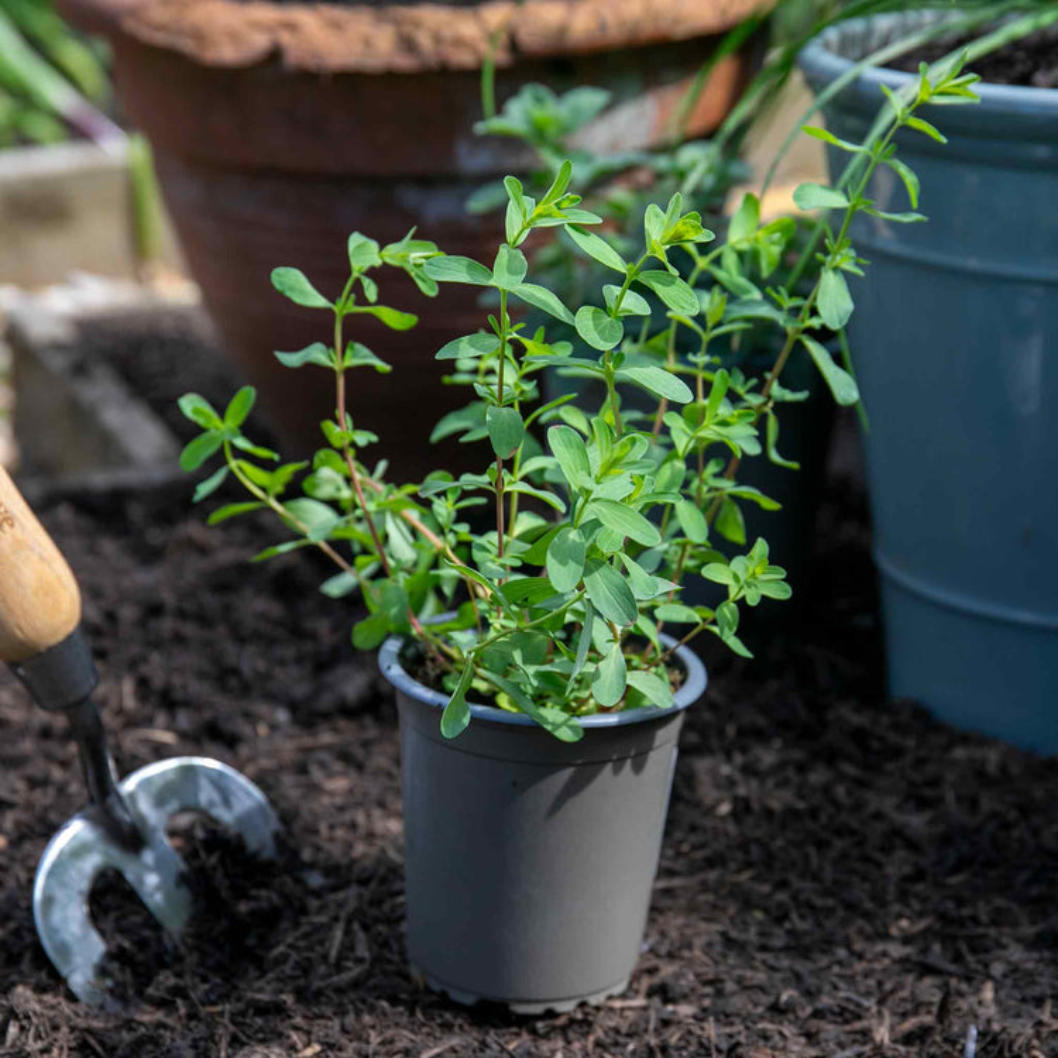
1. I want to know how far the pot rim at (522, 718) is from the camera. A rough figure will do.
~82 centimetres.
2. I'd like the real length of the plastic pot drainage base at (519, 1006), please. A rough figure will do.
~9 centimetres.
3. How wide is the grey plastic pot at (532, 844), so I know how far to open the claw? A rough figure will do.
~11 centimetres.
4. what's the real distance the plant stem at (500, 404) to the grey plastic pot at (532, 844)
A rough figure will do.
~18 centimetres.
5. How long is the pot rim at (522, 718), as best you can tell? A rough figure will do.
~12 centimetres.
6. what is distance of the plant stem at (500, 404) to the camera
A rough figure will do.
~78 centimetres.
